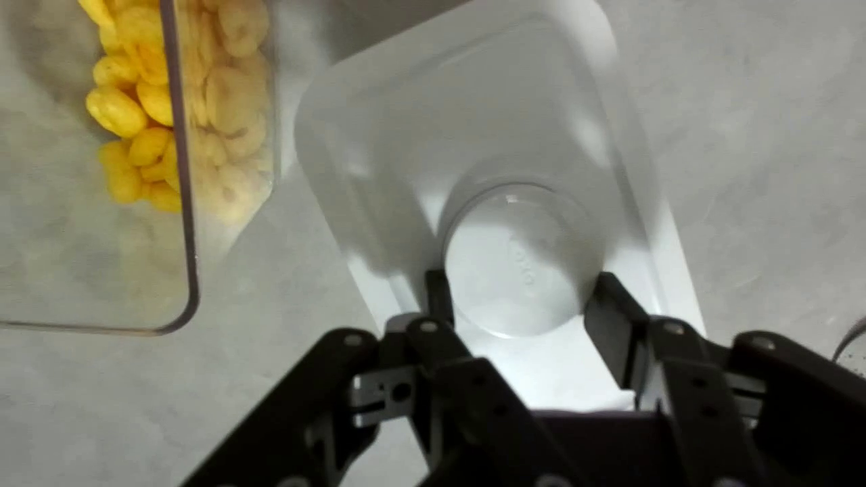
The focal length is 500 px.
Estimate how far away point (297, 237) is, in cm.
34.8
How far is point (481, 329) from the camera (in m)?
0.17
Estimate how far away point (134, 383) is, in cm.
39.0
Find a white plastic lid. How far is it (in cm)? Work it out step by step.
Pixel: (524, 258)
Edges: (490, 332), (550, 190)
Size in pixels = sqrt((550 - 490)^2 + (332 - 190)^2) = 154 px
Actual size: about 5.0 cm
Distance = focal length * actual size / size in pixels = 500 * 5.0 / 154 = 16.2 cm
